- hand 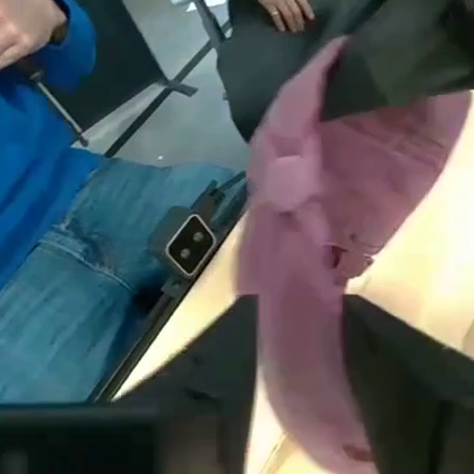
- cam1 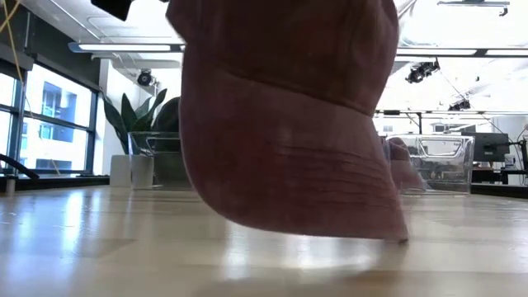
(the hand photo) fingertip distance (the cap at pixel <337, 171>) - 0.09 m
